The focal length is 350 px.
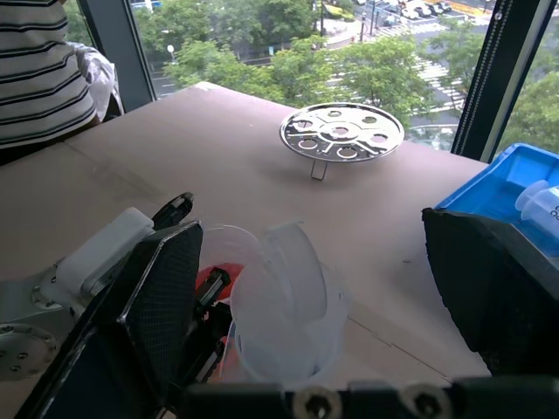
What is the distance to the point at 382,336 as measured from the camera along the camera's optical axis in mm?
349

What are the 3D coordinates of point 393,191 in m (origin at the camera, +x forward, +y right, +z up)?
(0.519, 0.181, 0.020)

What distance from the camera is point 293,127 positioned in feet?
2.016

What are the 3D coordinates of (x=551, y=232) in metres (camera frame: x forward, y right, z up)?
(0.397, 0.325, -0.033)

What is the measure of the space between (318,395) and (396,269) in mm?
394

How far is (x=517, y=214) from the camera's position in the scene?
44.3 centimetres

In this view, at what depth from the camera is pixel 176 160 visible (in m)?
0.633

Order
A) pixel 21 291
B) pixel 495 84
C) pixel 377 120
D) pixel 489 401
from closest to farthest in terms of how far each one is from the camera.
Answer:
pixel 489 401 < pixel 21 291 < pixel 377 120 < pixel 495 84

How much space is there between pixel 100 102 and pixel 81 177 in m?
0.283

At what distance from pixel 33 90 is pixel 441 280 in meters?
0.873

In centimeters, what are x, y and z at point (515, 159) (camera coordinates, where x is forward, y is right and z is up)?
(48.9, 34.8, 6.5)

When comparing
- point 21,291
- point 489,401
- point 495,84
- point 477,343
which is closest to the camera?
point 489,401

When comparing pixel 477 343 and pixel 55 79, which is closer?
pixel 477 343

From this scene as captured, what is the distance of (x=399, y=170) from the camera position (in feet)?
1.829

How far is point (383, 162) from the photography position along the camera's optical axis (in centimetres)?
57.7

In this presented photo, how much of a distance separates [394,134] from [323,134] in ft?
0.381

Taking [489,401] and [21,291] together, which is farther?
[21,291]

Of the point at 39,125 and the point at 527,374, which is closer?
the point at 527,374

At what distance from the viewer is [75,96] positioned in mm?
765

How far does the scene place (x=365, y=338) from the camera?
0.348 m

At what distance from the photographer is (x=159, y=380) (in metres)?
0.070

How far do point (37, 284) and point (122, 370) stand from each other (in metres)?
0.204

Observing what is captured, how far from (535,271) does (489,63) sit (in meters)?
0.904
